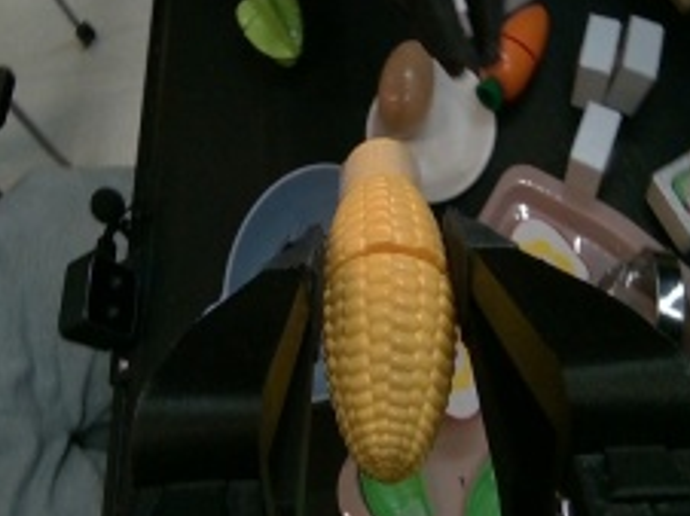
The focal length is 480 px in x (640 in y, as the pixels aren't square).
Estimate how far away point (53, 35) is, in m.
1.929
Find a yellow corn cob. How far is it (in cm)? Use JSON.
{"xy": [389, 297], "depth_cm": 11.7}
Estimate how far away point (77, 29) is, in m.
1.855
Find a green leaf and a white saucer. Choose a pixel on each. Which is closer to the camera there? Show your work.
Green leaf: pixel (270, 16), depth ≈ 43.6 cm
White saucer: pixel (453, 148), depth ≈ 36.0 cm
Compare the depths: 36.0 < 43.6
Closer: white saucer
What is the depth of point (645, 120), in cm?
33.6
